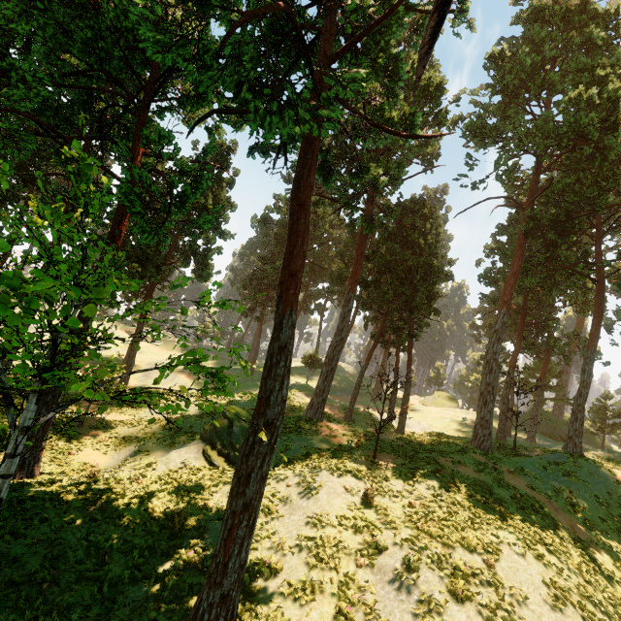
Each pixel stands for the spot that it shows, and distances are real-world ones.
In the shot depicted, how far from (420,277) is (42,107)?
28.0 m

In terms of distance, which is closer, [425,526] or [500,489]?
[425,526]

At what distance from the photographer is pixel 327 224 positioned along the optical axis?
158 ft

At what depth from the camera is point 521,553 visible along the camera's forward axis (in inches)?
438

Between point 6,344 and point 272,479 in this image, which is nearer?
point 6,344

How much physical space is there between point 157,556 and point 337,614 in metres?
6.16

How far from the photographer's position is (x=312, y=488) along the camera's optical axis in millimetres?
13547

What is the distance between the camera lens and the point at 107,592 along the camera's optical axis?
9.05 m

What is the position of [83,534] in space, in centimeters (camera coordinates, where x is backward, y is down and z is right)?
(-1093, 787, -798)

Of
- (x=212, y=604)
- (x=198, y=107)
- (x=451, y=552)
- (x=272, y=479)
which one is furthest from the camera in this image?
(x=198, y=107)

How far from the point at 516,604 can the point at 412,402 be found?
49690 mm

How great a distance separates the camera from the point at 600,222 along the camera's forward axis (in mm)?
24844

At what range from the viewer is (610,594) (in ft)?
38.7

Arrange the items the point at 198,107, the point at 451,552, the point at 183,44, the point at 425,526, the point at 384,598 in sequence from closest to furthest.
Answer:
the point at 183,44
the point at 384,598
the point at 451,552
the point at 425,526
the point at 198,107

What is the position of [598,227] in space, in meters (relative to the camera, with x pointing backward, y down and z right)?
(-24.83, -6.63, 23.00)

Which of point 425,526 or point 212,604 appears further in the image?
point 425,526

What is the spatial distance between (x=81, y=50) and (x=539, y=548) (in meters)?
28.8

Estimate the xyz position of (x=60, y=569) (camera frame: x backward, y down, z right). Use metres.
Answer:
(-9.61, 8.00, -7.73)

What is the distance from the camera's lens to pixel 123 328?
6619 centimetres

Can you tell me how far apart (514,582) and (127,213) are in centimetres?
2262

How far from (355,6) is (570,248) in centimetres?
3105

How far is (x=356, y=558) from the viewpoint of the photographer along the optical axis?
10594 millimetres

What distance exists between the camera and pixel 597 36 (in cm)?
2094
